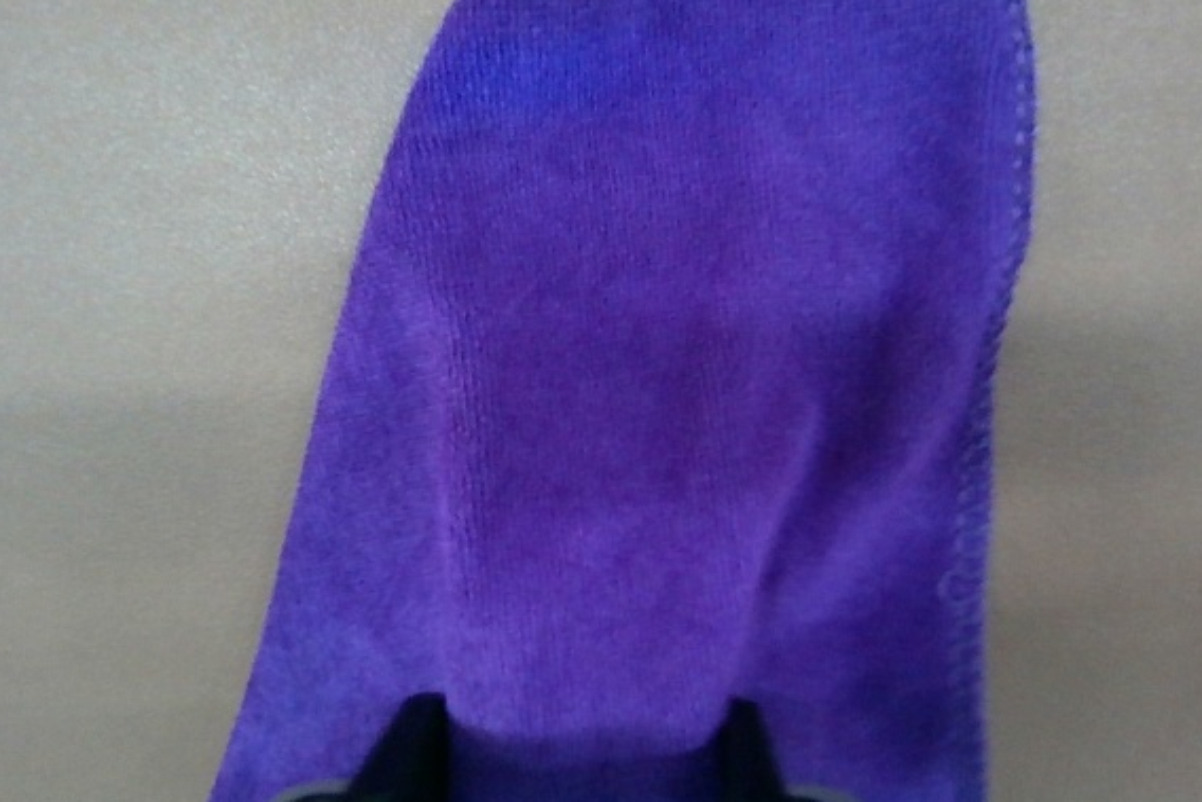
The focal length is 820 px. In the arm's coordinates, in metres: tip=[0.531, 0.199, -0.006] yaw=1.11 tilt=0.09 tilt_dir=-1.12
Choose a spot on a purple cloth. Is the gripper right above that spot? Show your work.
Purple cloth: at (646, 460)
Going straight down, the gripper lands at: (586, 741)
Error right in the image ≈ 0.013 m
Error up in the image ≈ 0.061 m
Image right, in the arm's axes = (cos(yaw), sin(yaw)) = (cos(1.11), sin(1.11)) = (0.445, 0.896)
Image up, in the arm's axes = (-sin(yaw), cos(yaw)) = (-0.896, 0.445)
Move = error right × image right + error up × image up = 0.013 × (0.445, 0.896) + 0.061 × (-0.896, 0.445) = (-0.049, 0.039) m
Target = tip + move = (0.531, 0.199) + (-0.049, 0.039) = (0.482, 0.238) m
Distance to move = √((-0.049)² + 0.039²) = 0.063 m
Lined up (within 0.02 m)? 0.063 ≥ 0.02, so no
